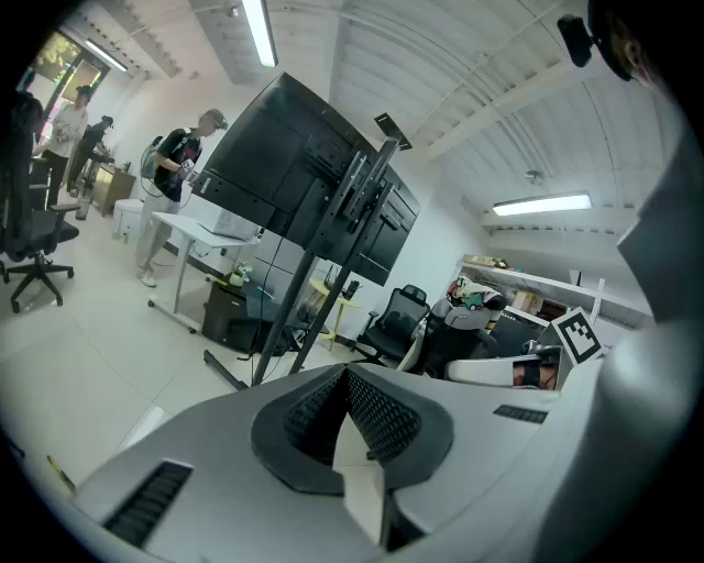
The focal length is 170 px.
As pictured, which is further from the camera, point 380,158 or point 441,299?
point 441,299

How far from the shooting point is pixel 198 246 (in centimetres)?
175.9

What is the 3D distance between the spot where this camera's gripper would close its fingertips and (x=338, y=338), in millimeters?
2230

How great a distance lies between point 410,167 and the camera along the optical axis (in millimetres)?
1967

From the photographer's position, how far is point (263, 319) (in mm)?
715

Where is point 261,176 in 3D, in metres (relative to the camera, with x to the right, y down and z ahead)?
(-0.363, -0.411, 0.574)

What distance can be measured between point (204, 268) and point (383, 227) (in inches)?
93.24

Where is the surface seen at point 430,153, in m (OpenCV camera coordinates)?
(1.119, -1.718, 1.868)

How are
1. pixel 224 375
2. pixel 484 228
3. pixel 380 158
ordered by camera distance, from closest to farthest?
pixel 380 158 → pixel 224 375 → pixel 484 228

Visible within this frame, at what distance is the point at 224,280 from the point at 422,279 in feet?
8.229

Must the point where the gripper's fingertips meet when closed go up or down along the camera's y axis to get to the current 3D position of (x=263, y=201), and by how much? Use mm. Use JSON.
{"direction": "up", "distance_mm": 360}

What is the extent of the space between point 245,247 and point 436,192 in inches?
108.68

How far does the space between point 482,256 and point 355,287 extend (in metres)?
2.154

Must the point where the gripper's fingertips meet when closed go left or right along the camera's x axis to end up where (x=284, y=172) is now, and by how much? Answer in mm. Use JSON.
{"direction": "left", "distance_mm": 288}

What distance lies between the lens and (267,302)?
35.34 inches

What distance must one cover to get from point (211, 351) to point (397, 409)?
1.511 metres

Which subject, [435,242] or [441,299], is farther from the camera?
[435,242]

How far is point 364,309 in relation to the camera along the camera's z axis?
2.176 meters

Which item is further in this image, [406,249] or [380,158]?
[406,249]

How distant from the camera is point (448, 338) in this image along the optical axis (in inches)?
33.84

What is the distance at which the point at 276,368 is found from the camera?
4.075ft

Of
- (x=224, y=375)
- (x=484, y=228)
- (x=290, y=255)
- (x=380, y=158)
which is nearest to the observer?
(x=380, y=158)

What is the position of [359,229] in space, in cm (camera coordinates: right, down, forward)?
(4.9, -25.7, 88.0)

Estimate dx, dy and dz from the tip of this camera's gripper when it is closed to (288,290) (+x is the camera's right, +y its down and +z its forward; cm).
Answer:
(-27.5, 0.8, 59.0)

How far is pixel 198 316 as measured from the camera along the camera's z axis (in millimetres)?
1209

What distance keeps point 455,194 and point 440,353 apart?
8.773ft

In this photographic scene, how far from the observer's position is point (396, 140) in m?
0.730
